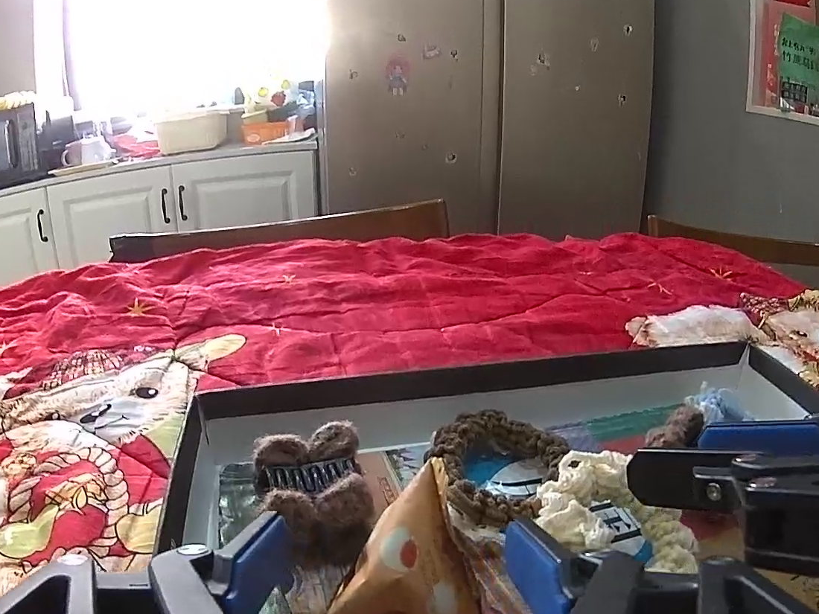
- Ignoring left and right, is the orange pyramid packet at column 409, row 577 up or down from the brown plush hair clip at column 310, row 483 in the picture?
- down
- Based on the image, is the brown plush hair clip less than 8.5 cm across? Yes or no?
- yes
